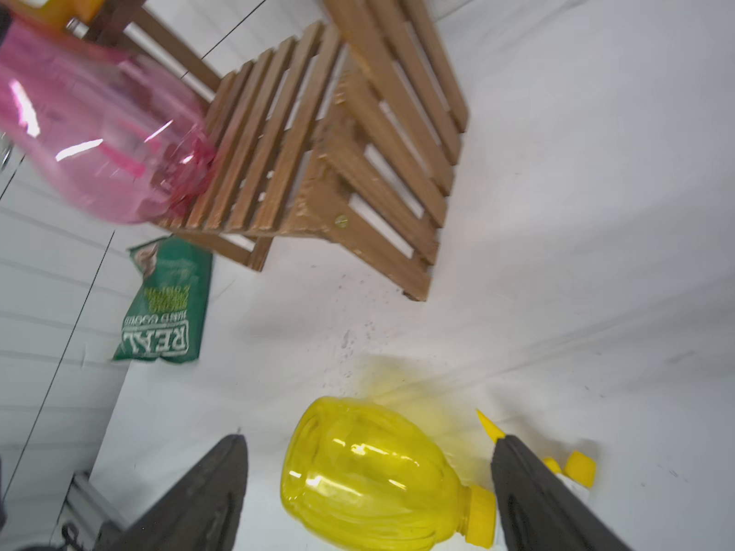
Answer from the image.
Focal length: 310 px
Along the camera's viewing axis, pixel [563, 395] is 21.5 centimetres out.
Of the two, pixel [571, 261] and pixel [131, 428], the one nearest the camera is pixel [571, 261].
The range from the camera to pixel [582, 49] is 29.3 centimetres.
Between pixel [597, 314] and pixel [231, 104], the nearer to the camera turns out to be pixel [597, 314].
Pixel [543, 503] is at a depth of 7.3 centimetres.
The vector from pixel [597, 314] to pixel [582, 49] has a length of 24.3 centimetres.
